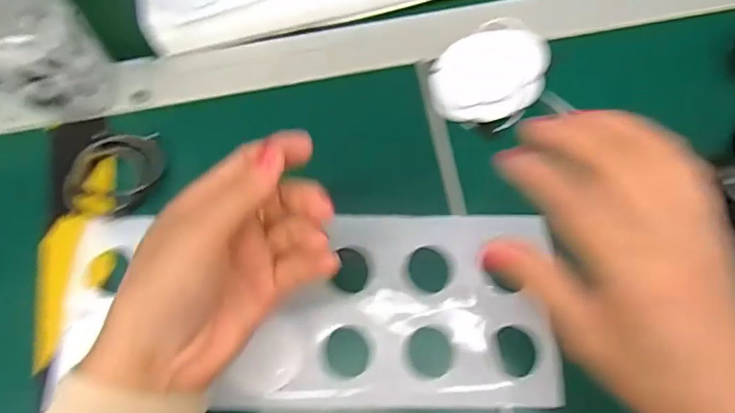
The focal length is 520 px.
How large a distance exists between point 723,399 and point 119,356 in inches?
9.23

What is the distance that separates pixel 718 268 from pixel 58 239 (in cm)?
34.8

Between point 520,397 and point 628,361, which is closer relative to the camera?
point 628,361

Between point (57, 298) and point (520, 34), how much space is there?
32.8 cm

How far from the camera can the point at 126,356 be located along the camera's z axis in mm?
219

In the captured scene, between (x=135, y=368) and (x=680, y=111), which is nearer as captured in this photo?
(x=135, y=368)

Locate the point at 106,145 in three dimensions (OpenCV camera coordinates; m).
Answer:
(-0.163, -0.038, 0.346)

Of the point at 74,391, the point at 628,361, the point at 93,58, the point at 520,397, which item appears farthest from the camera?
the point at 93,58

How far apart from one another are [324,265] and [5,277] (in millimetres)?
262

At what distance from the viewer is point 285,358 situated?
288 millimetres

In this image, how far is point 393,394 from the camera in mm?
282

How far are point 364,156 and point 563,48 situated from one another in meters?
0.167

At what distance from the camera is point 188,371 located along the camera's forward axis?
0.230 metres

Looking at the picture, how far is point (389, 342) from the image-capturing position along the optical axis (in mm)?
291

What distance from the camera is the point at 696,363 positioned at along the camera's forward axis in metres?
0.180

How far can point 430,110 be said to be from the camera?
342 mm

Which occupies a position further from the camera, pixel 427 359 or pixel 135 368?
pixel 427 359

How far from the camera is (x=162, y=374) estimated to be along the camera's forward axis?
22.4cm

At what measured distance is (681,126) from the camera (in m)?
0.360

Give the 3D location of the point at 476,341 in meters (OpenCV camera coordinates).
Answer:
(0.062, 0.076, 0.284)

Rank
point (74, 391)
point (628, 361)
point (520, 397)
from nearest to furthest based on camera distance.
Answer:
1. point (628, 361)
2. point (74, 391)
3. point (520, 397)

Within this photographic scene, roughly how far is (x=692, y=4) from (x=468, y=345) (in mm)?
330

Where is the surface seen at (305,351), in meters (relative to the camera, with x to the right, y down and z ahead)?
(-0.033, 0.082, 0.292)
